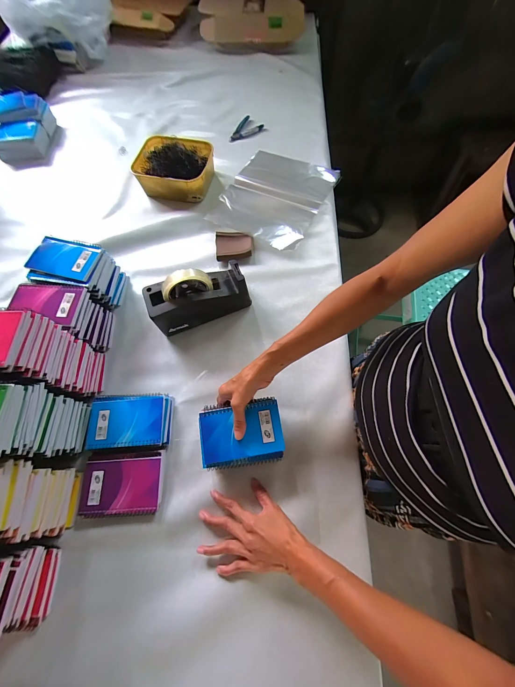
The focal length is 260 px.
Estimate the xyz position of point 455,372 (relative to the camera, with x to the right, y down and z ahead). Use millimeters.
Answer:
(168, 25, 224)

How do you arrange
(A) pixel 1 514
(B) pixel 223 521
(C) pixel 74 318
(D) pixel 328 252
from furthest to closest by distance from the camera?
(D) pixel 328 252 > (C) pixel 74 318 > (B) pixel 223 521 > (A) pixel 1 514

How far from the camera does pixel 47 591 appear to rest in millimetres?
414

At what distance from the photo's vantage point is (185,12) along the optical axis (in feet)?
3.705

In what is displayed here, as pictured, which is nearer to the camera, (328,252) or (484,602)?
(328,252)

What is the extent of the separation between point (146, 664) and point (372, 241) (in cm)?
186.4

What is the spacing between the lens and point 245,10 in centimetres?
100.9

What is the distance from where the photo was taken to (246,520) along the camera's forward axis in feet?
1.327

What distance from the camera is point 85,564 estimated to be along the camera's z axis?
1.424ft

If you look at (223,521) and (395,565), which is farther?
(395,565)

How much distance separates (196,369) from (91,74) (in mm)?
1266

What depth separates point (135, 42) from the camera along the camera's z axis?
1069 millimetres

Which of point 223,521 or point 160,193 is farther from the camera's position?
point 160,193

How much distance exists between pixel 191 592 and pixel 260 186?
89.5cm

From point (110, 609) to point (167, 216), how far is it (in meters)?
0.809

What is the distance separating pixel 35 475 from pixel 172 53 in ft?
4.825

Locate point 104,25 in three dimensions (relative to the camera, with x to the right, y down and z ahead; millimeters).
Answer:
(-569, -1185, 988)

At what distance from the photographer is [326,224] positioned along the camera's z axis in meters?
0.685

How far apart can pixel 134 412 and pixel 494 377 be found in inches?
19.96

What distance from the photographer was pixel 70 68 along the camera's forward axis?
98.7cm

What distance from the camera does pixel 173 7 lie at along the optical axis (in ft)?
3.452

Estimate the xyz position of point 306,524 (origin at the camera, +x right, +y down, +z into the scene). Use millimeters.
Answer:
(80, 296, 433)

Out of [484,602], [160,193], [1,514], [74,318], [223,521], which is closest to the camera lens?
[1,514]
